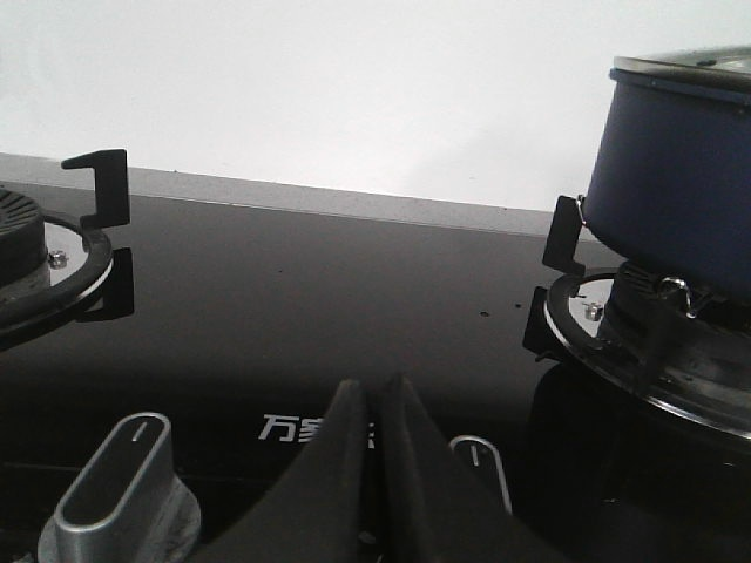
**Question:** Is the pot at pixel x=681, y=176 right of the gripper or left of it? Format: JSON
**Answer:** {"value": "right"}

**Question:** What distance along the pointing axis separates the jaws from the pot at pixel x=681, y=176 (inches)? Format: JSON
**Answer:** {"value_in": 6.0}

